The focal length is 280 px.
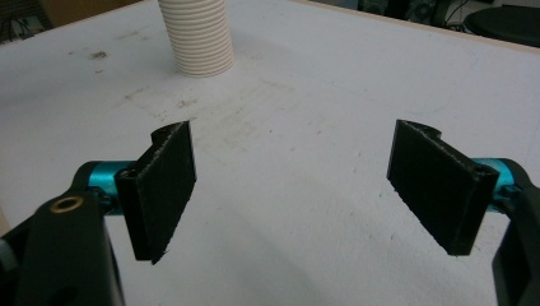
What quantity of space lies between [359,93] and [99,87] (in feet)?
1.01

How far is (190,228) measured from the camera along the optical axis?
19.2 cm

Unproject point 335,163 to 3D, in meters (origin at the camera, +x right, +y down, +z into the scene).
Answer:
(0.053, 0.009, 0.226)

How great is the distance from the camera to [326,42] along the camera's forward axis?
0.39 m

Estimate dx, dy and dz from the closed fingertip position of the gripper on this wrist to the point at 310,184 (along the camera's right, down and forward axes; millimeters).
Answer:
(22, 18, 100)

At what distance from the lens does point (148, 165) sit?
0.08 meters

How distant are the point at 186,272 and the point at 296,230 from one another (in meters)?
0.07

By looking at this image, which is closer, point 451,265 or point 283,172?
point 451,265

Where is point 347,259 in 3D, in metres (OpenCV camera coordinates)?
(0.048, 0.066, 0.170)

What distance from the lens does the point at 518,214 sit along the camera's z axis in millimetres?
69

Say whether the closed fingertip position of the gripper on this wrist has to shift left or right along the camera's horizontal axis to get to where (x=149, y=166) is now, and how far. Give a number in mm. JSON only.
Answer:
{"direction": "left", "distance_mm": 42}

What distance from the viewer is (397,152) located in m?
0.11

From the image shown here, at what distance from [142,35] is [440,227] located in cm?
49.6

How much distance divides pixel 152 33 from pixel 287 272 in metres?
0.44

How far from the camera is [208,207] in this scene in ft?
0.67

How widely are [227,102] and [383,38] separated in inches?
9.61

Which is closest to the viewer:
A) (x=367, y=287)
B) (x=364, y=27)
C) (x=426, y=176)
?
(x=426, y=176)

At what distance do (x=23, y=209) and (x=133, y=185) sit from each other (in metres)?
0.21

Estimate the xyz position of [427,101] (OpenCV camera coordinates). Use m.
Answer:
(0.158, -0.051, 0.277)

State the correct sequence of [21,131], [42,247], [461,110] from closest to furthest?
[42,247] < [461,110] < [21,131]

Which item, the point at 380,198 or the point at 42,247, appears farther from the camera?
the point at 380,198

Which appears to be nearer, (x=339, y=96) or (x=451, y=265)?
(x=451, y=265)

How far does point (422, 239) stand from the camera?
0.578 ft

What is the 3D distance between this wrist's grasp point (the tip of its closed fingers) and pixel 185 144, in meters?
0.04

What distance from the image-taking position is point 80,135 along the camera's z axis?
0.27 metres

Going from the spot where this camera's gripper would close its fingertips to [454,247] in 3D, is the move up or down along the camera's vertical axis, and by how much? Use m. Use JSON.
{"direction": "down", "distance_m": 0.020}

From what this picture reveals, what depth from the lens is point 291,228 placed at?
18.7 centimetres
